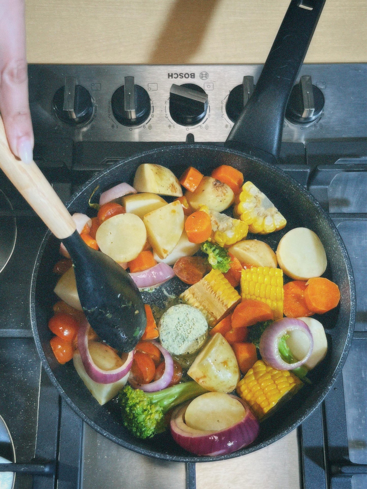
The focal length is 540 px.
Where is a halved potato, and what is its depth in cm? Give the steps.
Pixel: (164, 228)
Edges: (158, 256), (175, 200)
Span in pixels = √((175 − 158)² + (256 − 200)²) = 59 px
Physical span ≈ 5.1 cm
Depth = focal length × physical span ÷ span in pixels = 540 × 5.1 ÷ 59 = 46.7 cm
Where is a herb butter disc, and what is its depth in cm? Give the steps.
Pixel: (182, 329)
Edges: (181, 354), (184, 304)
Span in pixels = √((184 − 181)² + (354 − 304)²) = 50 px
Physical span ≈ 4.4 cm
Depth = focal length × physical span ÷ span in pixels = 540 × 4.4 ÷ 50 = 47.5 cm
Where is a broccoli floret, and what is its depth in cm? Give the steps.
Pixel: (153, 407)
Edges: (122, 419), (202, 387)
Span in pixels = √((202 − 122)² + (419 − 387)²) = 86 px
Physical span ≈ 7.1 cm
Depth = focal length × physical span ÷ span in pixels = 540 × 7.1 ÷ 86 = 44.6 cm
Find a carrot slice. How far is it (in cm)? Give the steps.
Pixel: (250, 313)
Edges: (232, 318), (270, 308)
Span in pixels = √((270 − 232)² + (318 − 308)²) = 39 px
Physical span ≈ 3.3 cm
Depth = focal length × physical span ÷ span in pixels = 540 × 3.3 ÷ 39 = 45.7 cm
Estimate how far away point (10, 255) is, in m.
0.496
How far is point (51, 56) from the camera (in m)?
0.528
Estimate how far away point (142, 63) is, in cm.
53.4
